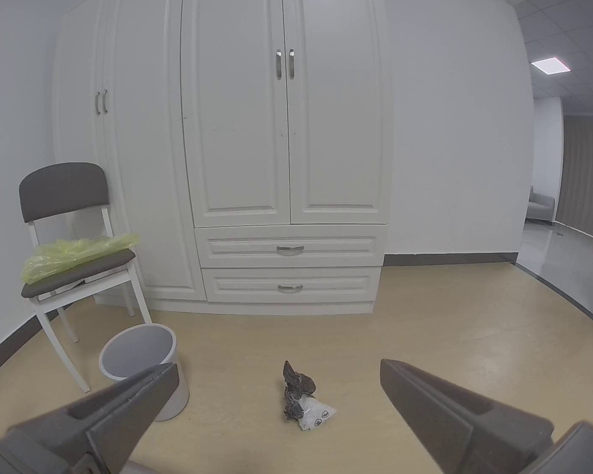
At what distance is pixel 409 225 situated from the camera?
147.0cm

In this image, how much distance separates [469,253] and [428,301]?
32.94 inches

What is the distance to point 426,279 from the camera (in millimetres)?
1350

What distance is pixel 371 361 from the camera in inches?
28.70

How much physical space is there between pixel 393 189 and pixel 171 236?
1.334 meters

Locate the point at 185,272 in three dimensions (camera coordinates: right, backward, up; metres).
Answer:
(-0.505, -0.917, -0.158)

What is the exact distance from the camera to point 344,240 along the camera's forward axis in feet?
2.910

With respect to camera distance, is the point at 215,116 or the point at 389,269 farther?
the point at 389,269

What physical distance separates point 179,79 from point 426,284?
5.485 ft

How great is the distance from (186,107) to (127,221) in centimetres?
56.2

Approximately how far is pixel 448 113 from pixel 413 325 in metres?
1.372

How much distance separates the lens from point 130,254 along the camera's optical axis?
608mm

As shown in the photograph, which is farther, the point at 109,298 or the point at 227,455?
the point at 109,298

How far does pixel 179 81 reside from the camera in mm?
675

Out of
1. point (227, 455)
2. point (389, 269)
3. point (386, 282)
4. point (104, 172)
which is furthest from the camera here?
point (389, 269)

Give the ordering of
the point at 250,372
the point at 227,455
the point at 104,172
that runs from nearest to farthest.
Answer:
the point at 227,455 → the point at 250,372 → the point at 104,172

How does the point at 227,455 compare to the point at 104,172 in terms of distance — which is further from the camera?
the point at 104,172

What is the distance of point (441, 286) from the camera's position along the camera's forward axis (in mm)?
1251

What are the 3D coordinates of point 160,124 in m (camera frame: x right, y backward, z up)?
(-0.520, -0.720, 0.456)

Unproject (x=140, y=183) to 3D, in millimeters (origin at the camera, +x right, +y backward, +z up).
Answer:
(-651, -785, 239)

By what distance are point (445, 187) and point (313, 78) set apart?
1.211 metres

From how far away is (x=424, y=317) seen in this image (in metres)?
0.968

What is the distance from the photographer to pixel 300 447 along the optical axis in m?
0.428
